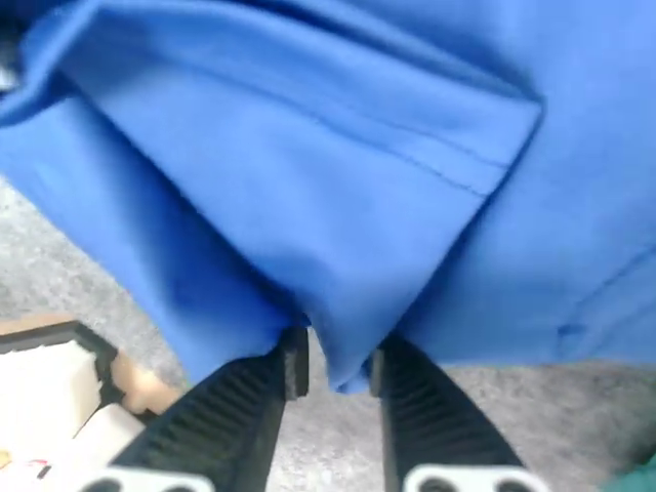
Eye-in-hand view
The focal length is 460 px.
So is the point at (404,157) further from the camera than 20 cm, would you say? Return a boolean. False
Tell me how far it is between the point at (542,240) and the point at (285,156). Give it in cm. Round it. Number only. 6
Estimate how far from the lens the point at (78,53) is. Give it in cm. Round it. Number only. 11
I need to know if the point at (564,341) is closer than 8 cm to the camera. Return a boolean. False
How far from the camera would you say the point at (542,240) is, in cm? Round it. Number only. 11
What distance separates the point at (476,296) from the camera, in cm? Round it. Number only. 12
